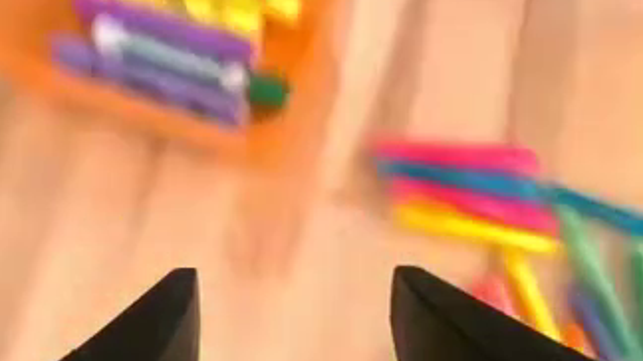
1. If x increases rightward in the image, is the image x of the yellow marker near 429,217 minus the image x of the purple marker near 207,40 negative or positive? Return JSON.
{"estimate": "positive"}
2. If the purple marker near 207,40 is struck on the side facing toward the yellow marker near 429,217, which way does it get knocked from the camera's view, right or left? Return JSON.
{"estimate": "left"}
3. Suppose you tipped the photo onto its side so its top edge faced right. Which of the yellow marker near 429,217 or the purple marker near 207,40 would sit nearer the left edge? Return JSON.
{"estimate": "the yellow marker"}
4. When handing tools across in bottom-to-top image order, which of the yellow marker near 429,217 or the purple marker near 207,40 passes over last? Return JSON.
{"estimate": "the purple marker"}
